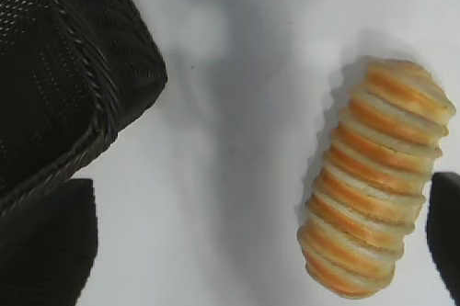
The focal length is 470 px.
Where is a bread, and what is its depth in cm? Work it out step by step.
Location: (373, 176)
Edge pixels: (332, 291), (415, 64)
Span in pixels = sqrt((415 - 332)^2 + (291 - 64)^2) = 242 px
True span: about 13.9 cm
Depth = focal length * true span / span in pixels = 470 * 13.9 / 242 = 27.0 cm
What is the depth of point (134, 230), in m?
0.380
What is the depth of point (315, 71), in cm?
31.8
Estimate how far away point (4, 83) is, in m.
0.413
